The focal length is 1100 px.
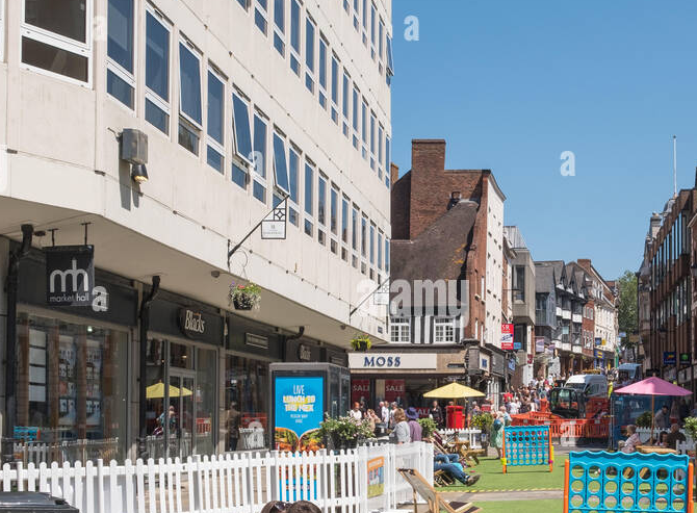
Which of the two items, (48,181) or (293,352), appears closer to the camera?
(48,181)

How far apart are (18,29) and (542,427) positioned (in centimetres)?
2104

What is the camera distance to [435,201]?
68.1 meters

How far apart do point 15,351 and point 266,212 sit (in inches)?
338

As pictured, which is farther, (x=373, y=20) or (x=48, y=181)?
(x=373, y=20)

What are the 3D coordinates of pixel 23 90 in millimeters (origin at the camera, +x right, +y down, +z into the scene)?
(-3898, -1983, 13731)

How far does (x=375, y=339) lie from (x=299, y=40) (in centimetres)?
1710

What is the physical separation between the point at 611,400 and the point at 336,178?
22593mm

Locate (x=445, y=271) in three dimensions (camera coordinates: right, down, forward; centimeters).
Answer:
(541, 81, 6109)

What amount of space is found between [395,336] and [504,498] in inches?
1477

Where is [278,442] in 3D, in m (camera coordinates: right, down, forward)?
(-1.24, 3.28, 19.31)

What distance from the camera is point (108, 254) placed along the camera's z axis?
17.6m

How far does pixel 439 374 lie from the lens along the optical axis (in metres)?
53.6

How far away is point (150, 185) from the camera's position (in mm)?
16401

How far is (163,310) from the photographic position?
851 inches

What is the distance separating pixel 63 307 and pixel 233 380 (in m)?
10.6

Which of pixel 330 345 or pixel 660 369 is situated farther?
pixel 660 369

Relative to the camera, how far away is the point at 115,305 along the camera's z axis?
1926 centimetres

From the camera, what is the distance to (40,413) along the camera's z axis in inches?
643

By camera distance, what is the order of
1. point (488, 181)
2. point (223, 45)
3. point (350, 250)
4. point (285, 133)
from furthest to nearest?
point (488, 181) → point (350, 250) → point (285, 133) → point (223, 45)

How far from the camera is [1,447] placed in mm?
14869

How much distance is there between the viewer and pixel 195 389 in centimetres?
2394

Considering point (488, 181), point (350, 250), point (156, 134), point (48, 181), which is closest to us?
point (48, 181)
